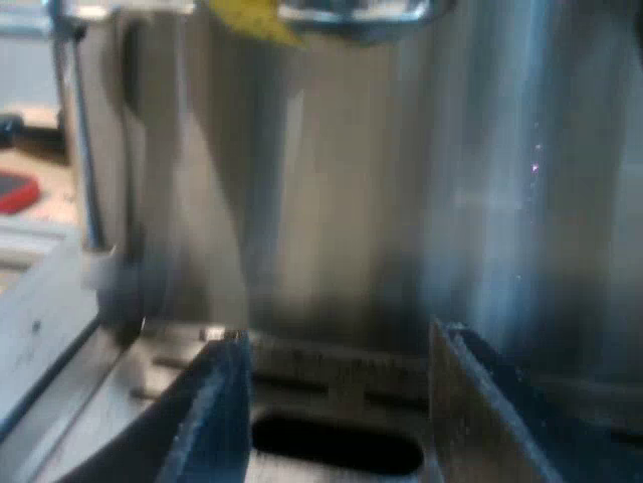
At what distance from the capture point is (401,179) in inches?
7.96

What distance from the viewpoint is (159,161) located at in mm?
214

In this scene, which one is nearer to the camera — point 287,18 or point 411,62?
point 287,18

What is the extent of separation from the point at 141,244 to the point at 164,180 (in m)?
0.03

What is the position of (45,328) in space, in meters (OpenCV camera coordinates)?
(-0.116, 0.031, 0.252)

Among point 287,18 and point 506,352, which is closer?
point 287,18

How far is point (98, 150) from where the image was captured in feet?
0.68

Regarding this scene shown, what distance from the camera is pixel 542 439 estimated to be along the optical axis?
0.08 metres

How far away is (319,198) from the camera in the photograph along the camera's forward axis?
21.0cm

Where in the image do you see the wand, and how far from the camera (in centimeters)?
(85,151), 20.7 centimeters

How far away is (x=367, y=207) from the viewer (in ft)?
0.68

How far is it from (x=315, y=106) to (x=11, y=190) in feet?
1.09

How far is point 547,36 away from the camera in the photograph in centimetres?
17.6

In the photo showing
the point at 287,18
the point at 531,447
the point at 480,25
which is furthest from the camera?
the point at 480,25

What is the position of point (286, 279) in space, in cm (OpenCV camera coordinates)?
(-1.6, 1.0, 22.7)

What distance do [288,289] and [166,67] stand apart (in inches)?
3.43

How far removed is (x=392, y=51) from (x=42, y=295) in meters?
0.19

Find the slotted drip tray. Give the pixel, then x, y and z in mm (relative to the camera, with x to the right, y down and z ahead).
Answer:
(332, 448), at (0, 62, 194)

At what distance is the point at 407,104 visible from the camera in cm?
19.1
